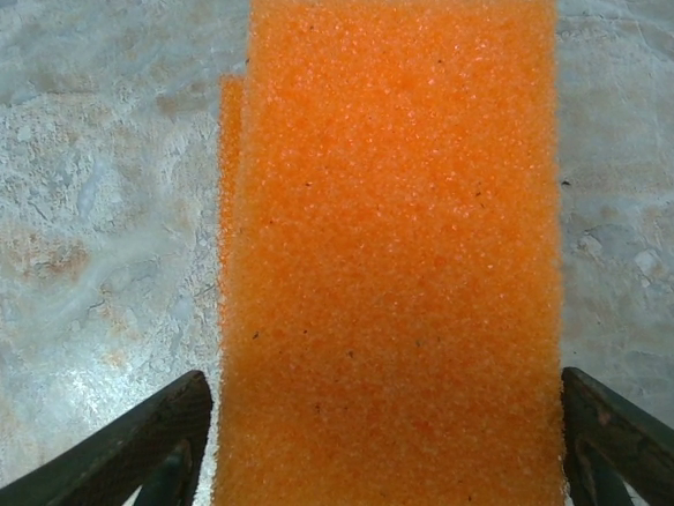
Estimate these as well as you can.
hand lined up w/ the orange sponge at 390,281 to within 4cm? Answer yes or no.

yes

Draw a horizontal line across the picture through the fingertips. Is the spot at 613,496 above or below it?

The spot at 613,496 appears below the fingertips in the picture.

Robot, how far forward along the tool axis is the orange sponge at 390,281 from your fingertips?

I'd say 0.3in.

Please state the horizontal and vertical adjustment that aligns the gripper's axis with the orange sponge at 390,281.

You'd move 0.1in to the right and 0.9in up.

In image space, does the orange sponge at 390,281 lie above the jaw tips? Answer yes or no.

Yes.

